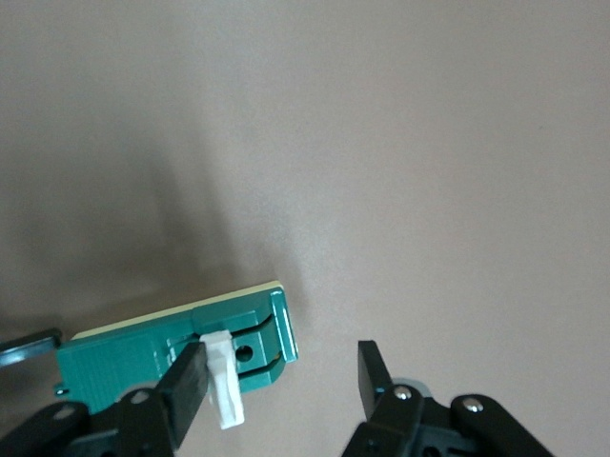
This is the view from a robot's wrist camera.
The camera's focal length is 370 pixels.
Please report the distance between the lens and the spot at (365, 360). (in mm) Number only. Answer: 137
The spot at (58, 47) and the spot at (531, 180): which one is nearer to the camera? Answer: spot at (58, 47)
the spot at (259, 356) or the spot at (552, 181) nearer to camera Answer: spot at (259, 356)
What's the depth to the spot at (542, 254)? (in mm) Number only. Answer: 279
